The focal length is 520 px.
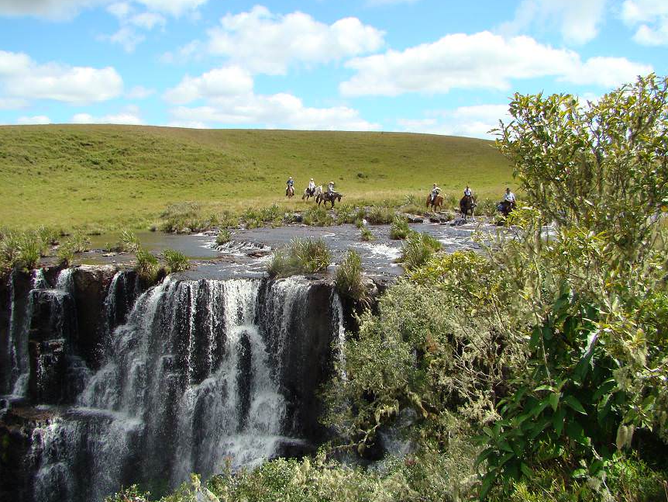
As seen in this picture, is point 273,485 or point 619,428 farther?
point 273,485

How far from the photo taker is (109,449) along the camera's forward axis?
16.2 metres

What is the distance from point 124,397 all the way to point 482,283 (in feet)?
46.6

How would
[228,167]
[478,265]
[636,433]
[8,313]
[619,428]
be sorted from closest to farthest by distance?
[619,428] → [636,433] → [478,265] → [8,313] → [228,167]

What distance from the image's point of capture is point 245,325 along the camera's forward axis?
1691 cm

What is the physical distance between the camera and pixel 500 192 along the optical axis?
157 feet

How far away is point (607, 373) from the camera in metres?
5.61

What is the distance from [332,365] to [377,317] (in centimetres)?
279

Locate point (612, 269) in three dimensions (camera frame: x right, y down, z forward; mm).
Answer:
(3132, 211, 6070)

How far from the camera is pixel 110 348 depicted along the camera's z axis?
1833 centimetres

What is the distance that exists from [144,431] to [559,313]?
14.4 metres

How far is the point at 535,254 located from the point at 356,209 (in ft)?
102

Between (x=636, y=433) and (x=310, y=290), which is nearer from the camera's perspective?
(x=636, y=433)

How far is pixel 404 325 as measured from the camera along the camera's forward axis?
1274cm

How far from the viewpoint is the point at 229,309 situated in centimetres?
1701

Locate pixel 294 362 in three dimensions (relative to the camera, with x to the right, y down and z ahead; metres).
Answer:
(-1.25, 3.47, 16.24)

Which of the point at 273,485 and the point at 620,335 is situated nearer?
the point at 620,335

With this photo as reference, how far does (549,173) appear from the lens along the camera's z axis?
272 inches

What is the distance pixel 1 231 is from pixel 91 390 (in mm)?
15824

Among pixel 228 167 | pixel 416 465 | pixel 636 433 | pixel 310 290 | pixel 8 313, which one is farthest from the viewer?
pixel 228 167

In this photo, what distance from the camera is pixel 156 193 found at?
2099 inches

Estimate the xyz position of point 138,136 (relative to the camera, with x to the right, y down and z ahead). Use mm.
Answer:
(-28762, -16722, 75913)

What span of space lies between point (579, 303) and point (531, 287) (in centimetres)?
56
